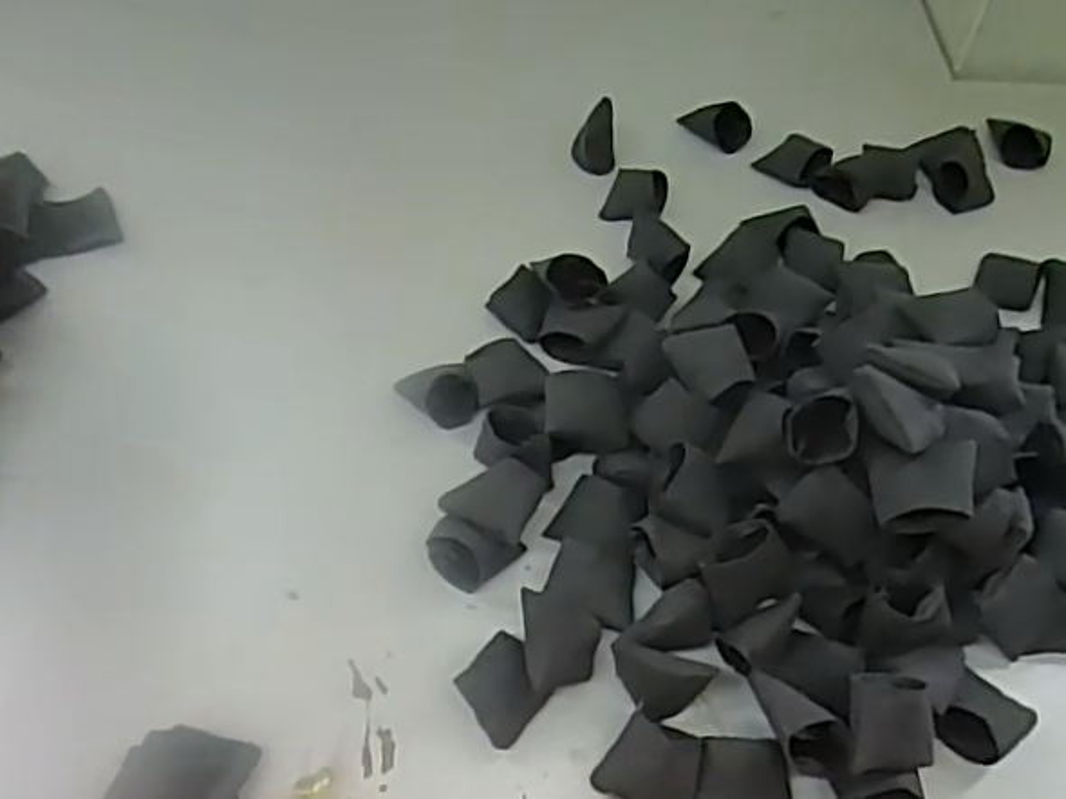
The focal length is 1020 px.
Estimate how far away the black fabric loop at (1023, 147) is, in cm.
67.5
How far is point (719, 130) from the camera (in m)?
0.659
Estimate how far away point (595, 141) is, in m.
0.635
